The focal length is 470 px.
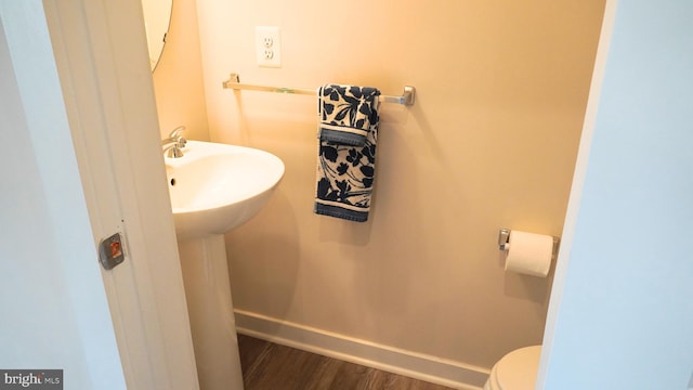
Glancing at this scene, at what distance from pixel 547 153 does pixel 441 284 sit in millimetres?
615

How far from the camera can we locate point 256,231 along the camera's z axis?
1980mm

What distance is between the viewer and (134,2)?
79cm

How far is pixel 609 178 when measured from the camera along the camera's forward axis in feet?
1.85

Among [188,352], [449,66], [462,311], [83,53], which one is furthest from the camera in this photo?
[462,311]

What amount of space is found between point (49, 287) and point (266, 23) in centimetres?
111

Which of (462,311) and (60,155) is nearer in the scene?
(60,155)

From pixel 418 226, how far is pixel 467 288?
297 millimetres

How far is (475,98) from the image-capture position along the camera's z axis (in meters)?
1.50

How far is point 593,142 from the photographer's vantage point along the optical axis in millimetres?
557

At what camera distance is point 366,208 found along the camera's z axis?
1.65 m

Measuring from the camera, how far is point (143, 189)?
0.86 meters

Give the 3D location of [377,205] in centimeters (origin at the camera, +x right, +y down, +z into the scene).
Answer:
(11, 4, 174)

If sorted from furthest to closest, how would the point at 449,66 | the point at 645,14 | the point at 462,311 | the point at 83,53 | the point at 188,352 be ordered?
the point at 462,311 > the point at 449,66 > the point at 188,352 > the point at 83,53 > the point at 645,14

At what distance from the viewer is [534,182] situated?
1.54 meters

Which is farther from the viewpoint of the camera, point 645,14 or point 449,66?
point 449,66

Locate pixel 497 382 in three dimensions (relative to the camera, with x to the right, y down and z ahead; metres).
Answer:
(0.43, 0.53, 1.34)

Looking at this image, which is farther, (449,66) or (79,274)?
(449,66)

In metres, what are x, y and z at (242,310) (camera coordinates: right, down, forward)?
(-0.48, 0.53, 2.17)

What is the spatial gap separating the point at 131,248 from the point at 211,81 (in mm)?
1079

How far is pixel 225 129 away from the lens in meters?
1.84

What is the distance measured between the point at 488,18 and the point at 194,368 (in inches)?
49.6

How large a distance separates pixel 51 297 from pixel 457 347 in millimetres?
1439
